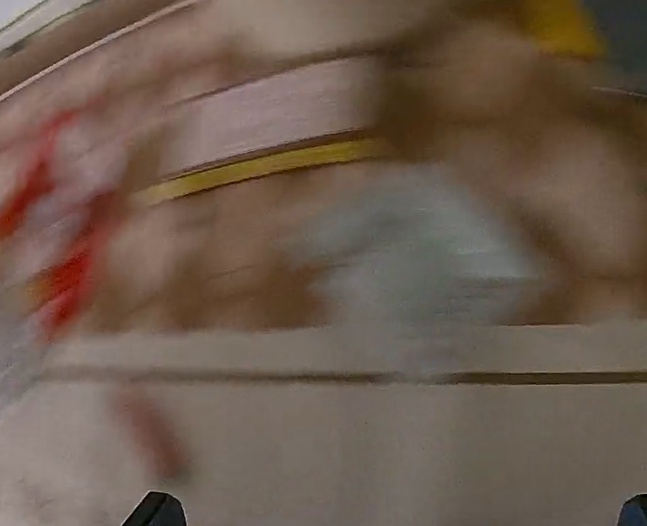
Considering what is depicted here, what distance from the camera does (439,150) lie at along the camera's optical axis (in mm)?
235

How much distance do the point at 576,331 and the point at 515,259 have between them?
3.9cm

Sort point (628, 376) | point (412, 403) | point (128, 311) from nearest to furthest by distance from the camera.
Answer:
point (628, 376) → point (412, 403) → point (128, 311)

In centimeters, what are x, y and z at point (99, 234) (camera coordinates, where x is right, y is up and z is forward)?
(-14.3, 2.2, 31.4)

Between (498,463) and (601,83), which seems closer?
(498,463)

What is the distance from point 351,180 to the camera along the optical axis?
0.25 meters

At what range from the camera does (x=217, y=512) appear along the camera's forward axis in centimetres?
22.4

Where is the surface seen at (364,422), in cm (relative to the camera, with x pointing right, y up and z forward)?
(1.6, -6.5, 20.9)

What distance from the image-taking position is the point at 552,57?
0.23 meters

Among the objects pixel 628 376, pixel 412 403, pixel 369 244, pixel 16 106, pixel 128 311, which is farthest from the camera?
pixel 16 106

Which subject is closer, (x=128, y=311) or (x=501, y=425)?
(x=501, y=425)

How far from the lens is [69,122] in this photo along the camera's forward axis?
37.6 centimetres

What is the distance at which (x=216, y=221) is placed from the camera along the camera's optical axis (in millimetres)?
274

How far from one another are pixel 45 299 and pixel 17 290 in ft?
0.14

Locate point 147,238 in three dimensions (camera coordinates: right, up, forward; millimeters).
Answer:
(-102, 16, 293)

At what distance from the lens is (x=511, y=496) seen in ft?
0.58

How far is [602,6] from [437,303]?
17.2cm

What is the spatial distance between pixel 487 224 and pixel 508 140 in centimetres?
4.3

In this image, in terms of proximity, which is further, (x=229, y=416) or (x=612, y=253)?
(x=229, y=416)

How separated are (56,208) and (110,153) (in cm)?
5.8

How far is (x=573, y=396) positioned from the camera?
7.12 inches

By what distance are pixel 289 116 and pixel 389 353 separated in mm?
123

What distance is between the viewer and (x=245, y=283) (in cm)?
25.4
